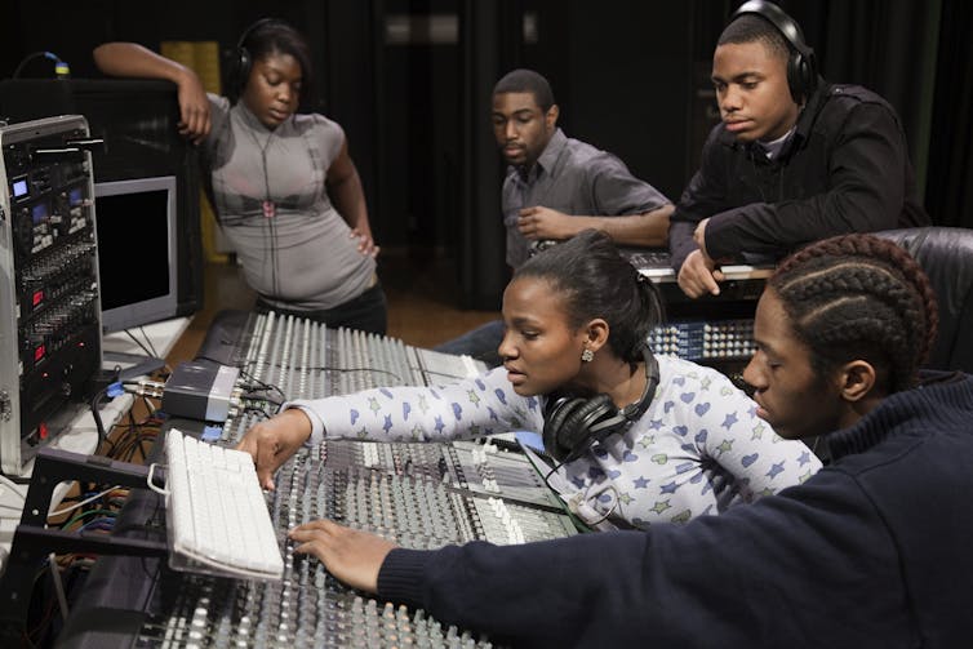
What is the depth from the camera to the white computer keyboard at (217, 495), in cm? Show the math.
Edges: (225, 447), (225, 577)
Actual size across the view ≈ 14.0 cm
Apparent size = 577 − 447 = 130 px
Focal length ≈ 1040 px
Distance = focal length × actual size ÷ apparent size = 1040 × 14.0 ÷ 130 = 112.0 cm
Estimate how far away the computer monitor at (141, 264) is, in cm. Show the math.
Edges: (133, 180), (142, 325)
Actual size across the view ≈ 31.0 cm
Apparent size = √((142 − 133)² + (325 − 180)²) = 145 px
Distance = focal length × actual size ÷ apparent size = 1040 × 31.0 ÷ 145 = 222.3 cm
